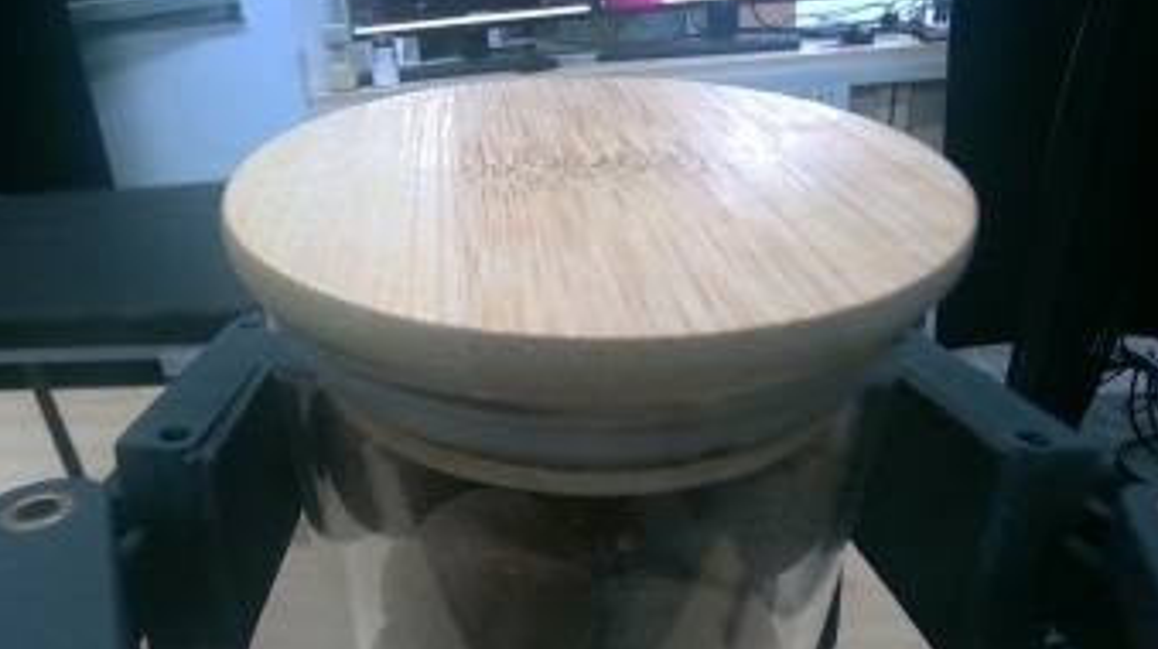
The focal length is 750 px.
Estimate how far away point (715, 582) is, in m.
0.065
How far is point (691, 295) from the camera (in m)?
0.052
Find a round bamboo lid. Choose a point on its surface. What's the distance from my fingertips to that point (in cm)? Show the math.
Where the fingertips would meet: pixel (553, 343), depth ≈ 11.2 cm
Round bamboo lid: pixel (548, 240), depth ≈ 6.0 cm
Ahead = object depth - fingertip depth = 6.0 - 11.2 = -5.2 cm
Right of the fingertips ≈ -0.4 cm
Down from the fingertips ≈ -1.1 cm
Distance = √(ahead² + right² + down²) = √((-5.2)² + (-0.4)² + (-1.1)²) = 5.3 cm
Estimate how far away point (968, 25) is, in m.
1.207
